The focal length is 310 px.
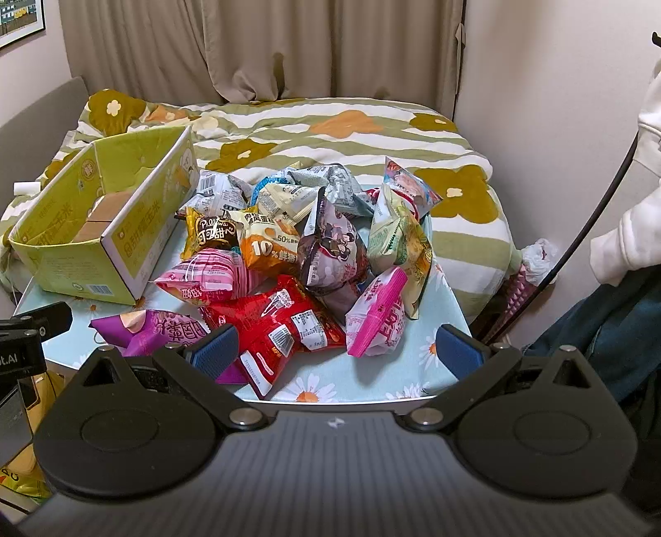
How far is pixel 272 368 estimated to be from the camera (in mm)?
279

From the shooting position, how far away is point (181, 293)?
12.84 inches

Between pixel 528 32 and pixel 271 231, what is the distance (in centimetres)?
106.2

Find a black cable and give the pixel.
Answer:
(573, 245)

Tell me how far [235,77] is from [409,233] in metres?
1.394

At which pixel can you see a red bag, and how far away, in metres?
[277,326], 0.287 metres

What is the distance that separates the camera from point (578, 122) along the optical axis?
0.568 m

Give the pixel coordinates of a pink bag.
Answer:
[380, 318]

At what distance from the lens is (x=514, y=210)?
963 mm

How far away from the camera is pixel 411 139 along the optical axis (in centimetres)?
102.8

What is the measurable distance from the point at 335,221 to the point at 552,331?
1.594 ft

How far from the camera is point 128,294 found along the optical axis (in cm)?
34.1

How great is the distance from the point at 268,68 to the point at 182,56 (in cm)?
48.6

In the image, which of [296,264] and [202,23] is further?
[202,23]

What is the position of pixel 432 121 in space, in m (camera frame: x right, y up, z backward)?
(0.402, 0.556, -1.141)

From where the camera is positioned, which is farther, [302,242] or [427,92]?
[427,92]

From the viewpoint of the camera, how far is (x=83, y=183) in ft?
1.471

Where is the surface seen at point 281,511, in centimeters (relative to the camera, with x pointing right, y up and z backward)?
(-0.8, -3.8, -3.4)

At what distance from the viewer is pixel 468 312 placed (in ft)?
2.353

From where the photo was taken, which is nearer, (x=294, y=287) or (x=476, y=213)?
(x=294, y=287)
